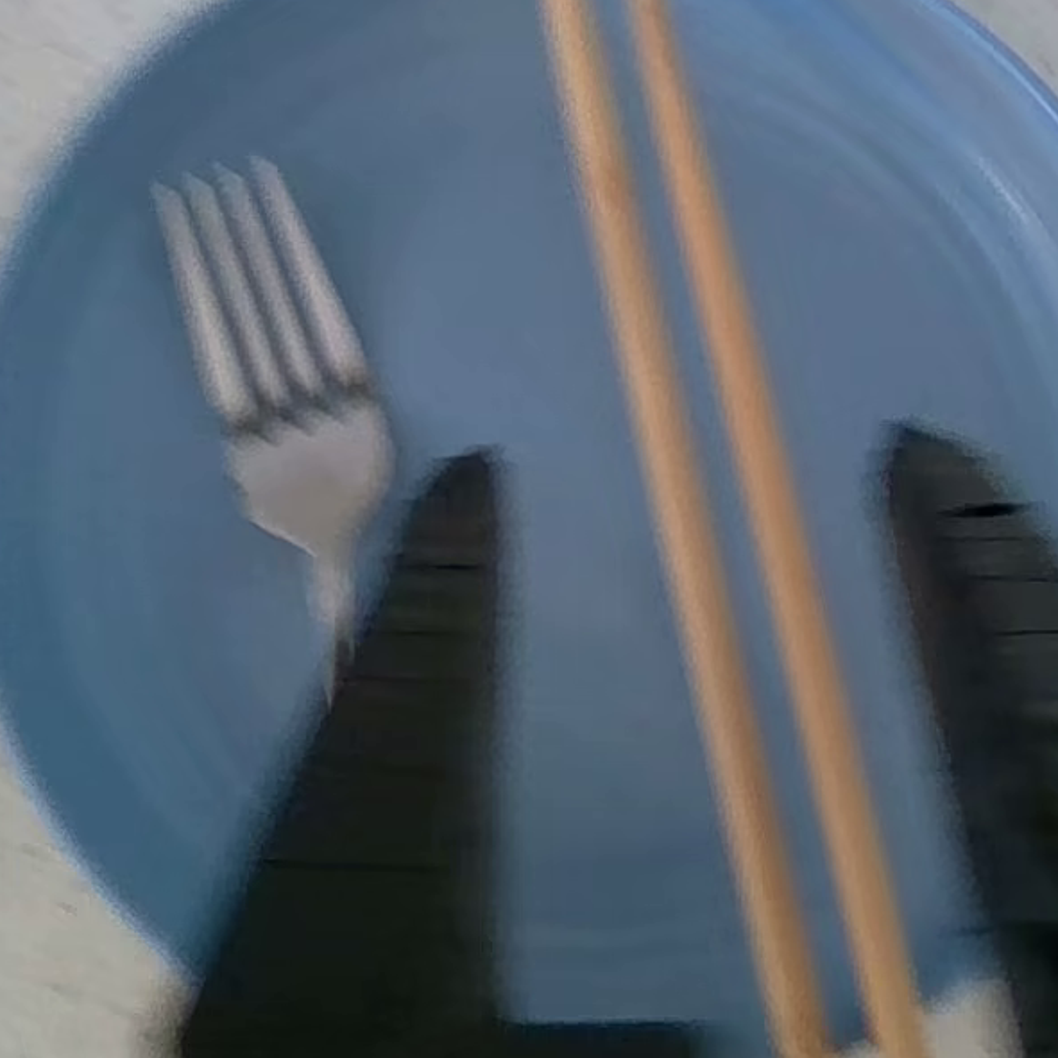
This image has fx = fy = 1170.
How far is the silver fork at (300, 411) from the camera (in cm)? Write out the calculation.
Real size ~ 2.6 cm
Edges: (226, 434), (371, 390)
Size in pixels = sqrt((371 - 226)**2 + (434 - 390)**2) = 152 px
Distance = focal length * real size / size in pixels = 1170 * 2.6 / 152 = 20.0 cm
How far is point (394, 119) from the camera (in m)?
0.216
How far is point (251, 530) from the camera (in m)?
0.203
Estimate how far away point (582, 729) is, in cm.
20.1
